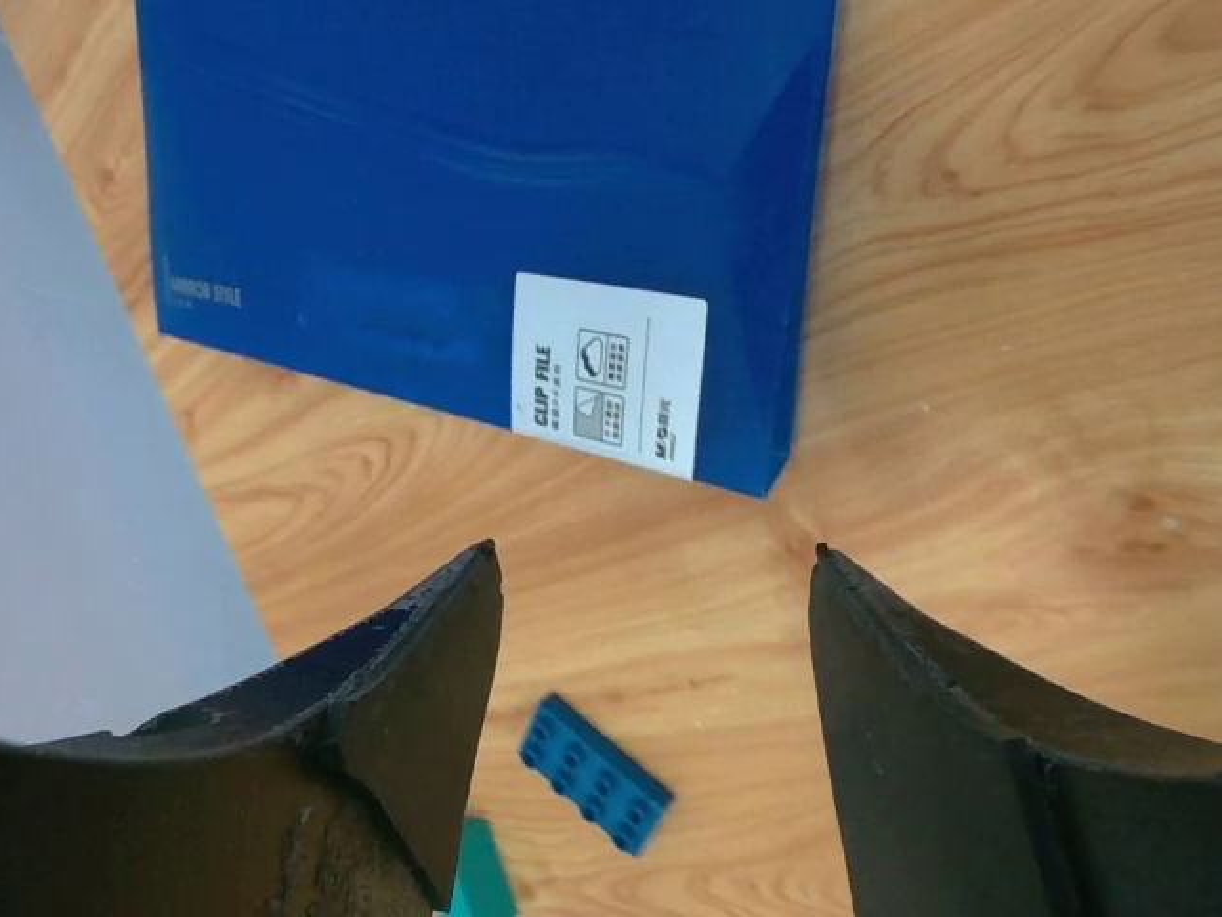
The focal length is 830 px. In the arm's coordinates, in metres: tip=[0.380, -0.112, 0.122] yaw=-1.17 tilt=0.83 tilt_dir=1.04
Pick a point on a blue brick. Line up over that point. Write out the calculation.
Blue brick: at (594, 774)
Spot straight below the gripper: (853, 451)
Gap right in the image ≈ -0.091 m
Gap up in the image ≈ -0.141 m
Image right, in the arm's axes = (cos(yaw), sin(yaw)) = (cos(-1.17), sin(-1.17)) = (0.390, -0.921)
Image up, in the arm's axes = (-sin(yaw), cos(yaw)) = (0.921, 0.390)
Move = gap right × image right + gap up × image up = -0.091 × (0.390, -0.921) + (-0.141) × (0.921, 0.390) = (-0.165, 0.029) m
New position = tip + move = (0.380, -0.112) + (-0.165, 0.029) = (0.215, -0.083) m
Distance to move = √((-0.165)² + 0.029²) = 0.168 m
Already lined up (within 0.02 m)? 0.168 ≥ 0.02, so no
